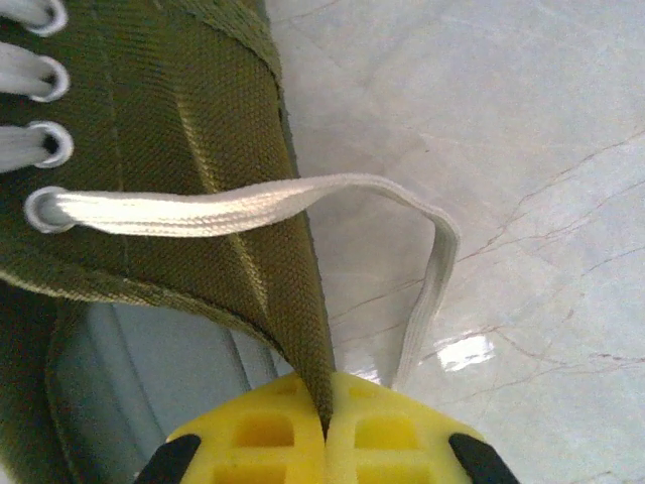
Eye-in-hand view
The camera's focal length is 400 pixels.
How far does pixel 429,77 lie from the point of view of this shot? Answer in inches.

roughly 4.4 inches

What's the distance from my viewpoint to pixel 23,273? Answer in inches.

roughly 3.1 inches

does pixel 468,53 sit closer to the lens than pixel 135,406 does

yes

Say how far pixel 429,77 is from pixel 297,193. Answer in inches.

roughly 2.5 inches

